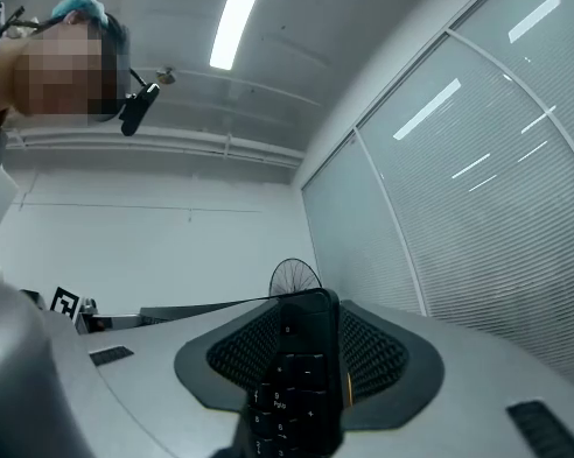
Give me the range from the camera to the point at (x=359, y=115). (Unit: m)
0.988m
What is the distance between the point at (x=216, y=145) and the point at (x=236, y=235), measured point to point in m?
0.887m
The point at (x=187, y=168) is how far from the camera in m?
1.684m
